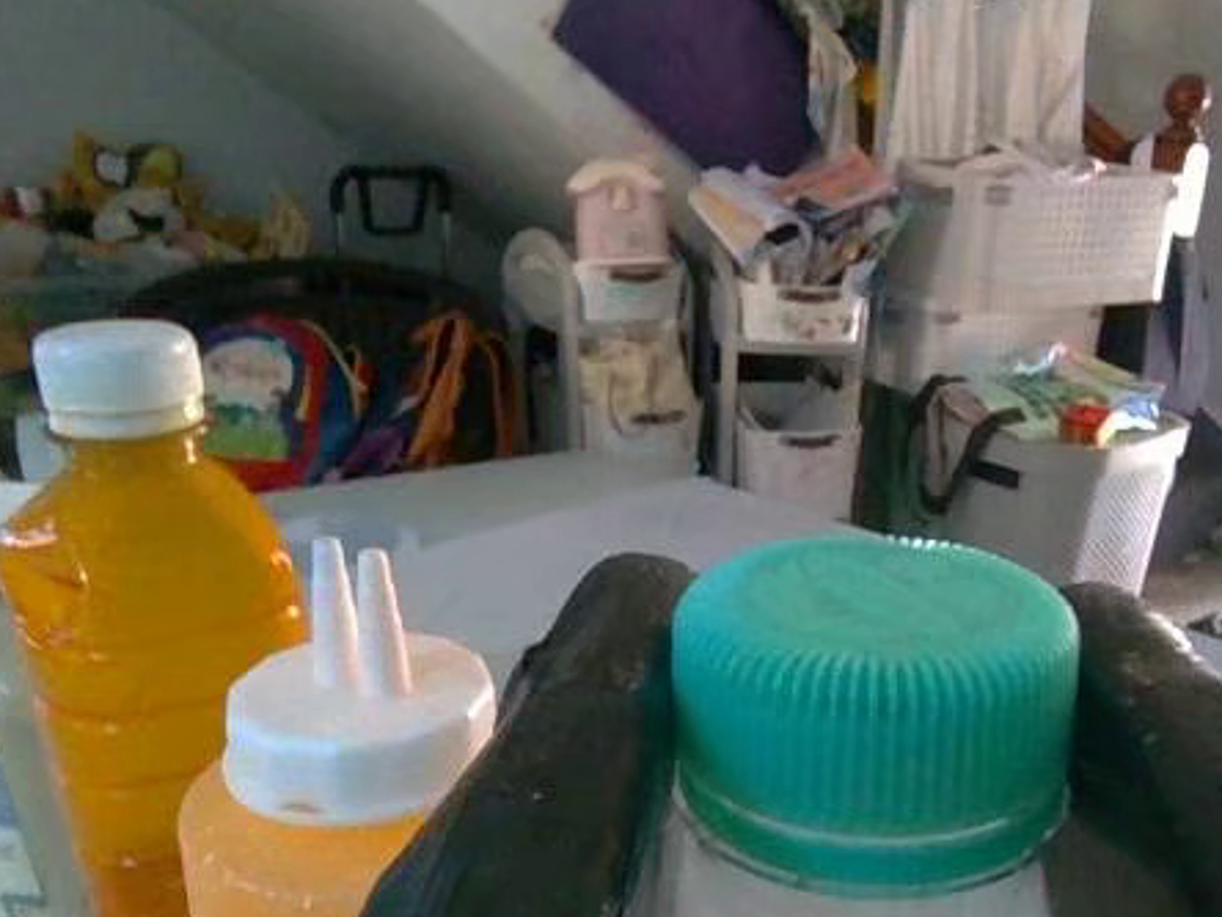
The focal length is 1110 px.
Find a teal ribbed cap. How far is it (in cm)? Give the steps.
Location: (876, 687)
Endpoints: (681, 715), (1072, 715)
Size in the image = 1072 - 681 = 391 px
Real size: about 2.8 cm
Distance = focal length * real size / size in the image = 1110 * 2.8 / 391 = 7.9 cm
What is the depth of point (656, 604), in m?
0.09
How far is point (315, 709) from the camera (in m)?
0.16
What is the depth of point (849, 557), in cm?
9.0
